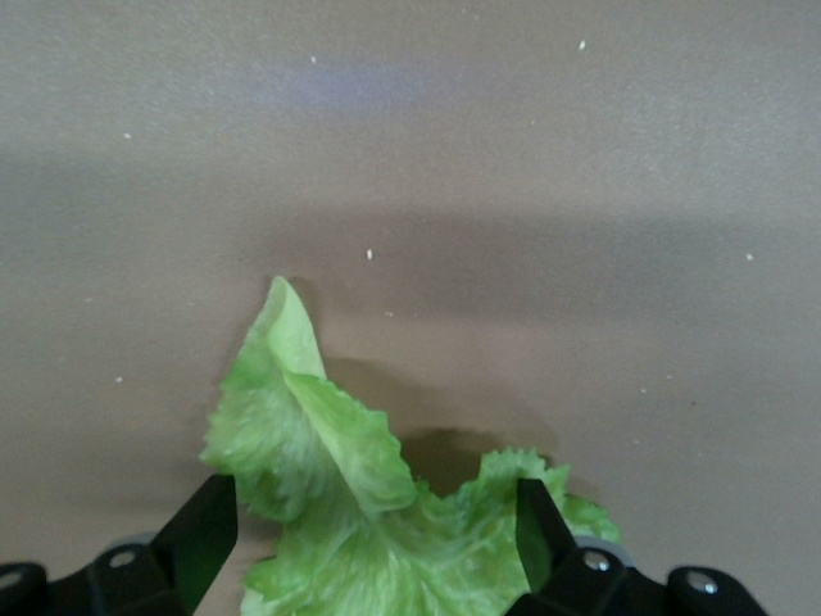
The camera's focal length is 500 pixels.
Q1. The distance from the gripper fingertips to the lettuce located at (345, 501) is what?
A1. 18 millimetres

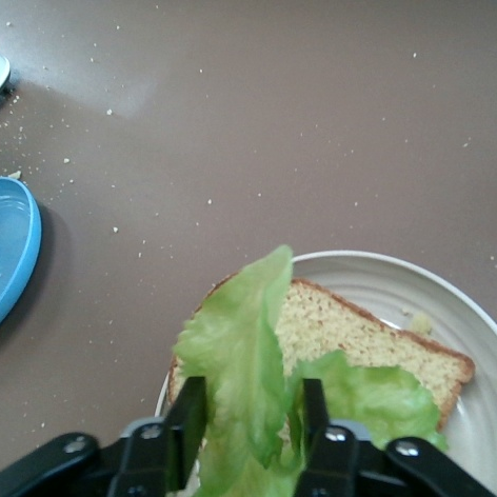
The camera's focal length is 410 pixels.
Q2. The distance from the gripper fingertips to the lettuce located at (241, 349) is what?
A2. 30 millimetres

